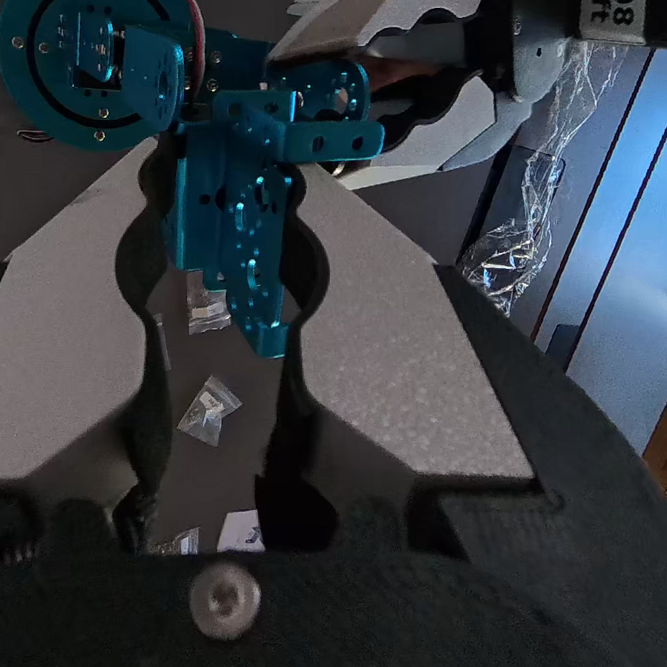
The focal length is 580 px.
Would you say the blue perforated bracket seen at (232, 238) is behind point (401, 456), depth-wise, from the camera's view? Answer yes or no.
yes

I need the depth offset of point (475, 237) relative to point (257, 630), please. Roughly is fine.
The additional distance from the camera to point (475, 237), beyond point (257, 630), is 62 centimeters.

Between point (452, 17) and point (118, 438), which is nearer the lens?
Comparing how far point (118, 438) and point (452, 17) are from the camera, the nearer is point (118, 438).

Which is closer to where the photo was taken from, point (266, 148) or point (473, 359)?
Point (266, 148) and point (473, 359) differ in depth, and the closer of them is point (473, 359).

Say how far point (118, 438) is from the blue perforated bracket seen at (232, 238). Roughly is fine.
The direct distance between point (118, 438) and the blue perforated bracket seen at (232, 238) works out to 8 centimeters.

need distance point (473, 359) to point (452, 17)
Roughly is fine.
The distance separating point (473, 359) and point (452, 17) is roughly 16 centimeters.

